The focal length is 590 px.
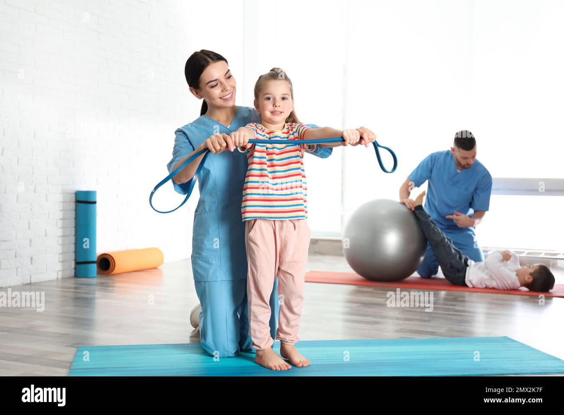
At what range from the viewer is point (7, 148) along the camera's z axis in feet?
13.7

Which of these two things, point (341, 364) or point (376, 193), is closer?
point (341, 364)

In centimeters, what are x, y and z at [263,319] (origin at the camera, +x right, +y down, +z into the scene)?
(-7, 42, 222)

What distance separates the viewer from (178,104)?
6.02 meters

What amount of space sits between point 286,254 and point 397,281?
8.10ft

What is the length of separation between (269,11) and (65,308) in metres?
4.80

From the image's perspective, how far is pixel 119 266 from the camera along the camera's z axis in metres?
4.90

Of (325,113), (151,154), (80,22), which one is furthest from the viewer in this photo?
(325,113)

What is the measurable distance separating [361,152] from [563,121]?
204 centimetres

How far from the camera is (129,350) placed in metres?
2.48

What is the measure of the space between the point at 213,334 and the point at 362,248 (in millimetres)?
2216

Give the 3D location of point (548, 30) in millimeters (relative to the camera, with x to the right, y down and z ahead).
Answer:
(2541, -1692, 5652)

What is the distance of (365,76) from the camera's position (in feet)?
21.3

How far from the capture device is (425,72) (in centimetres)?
616

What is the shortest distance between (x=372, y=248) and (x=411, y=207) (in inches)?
17.3

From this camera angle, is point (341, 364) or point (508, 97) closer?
point (341, 364)

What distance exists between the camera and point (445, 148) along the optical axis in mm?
6090

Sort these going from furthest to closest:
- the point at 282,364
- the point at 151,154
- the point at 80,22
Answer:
1. the point at 151,154
2. the point at 80,22
3. the point at 282,364

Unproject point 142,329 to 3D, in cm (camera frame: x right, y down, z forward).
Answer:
(-70, 61, 296)

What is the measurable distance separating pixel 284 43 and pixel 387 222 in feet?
11.5

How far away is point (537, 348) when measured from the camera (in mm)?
2604

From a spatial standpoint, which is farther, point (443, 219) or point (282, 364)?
point (443, 219)

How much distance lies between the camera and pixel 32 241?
4391mm
